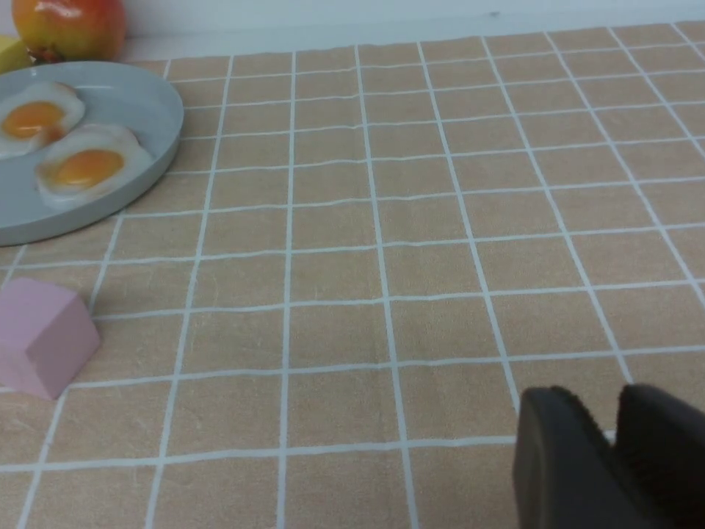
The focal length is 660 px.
The real-world distance between the point at (x=324, y=364) and the point at (x=215, y=291) is approximately 7.2 cm.
The camera sees the pink cube at (x=31, y=336) at a depth of 26.2 cm.
The point at (x=695, y=440) lies at roughly 9.3 cm from the camera.
Measured from the camera, the point at (x=247, y=138) is 42.7 cm away.
The image puts the point at (x=628, y=257) at a depth of 33.1 cm.
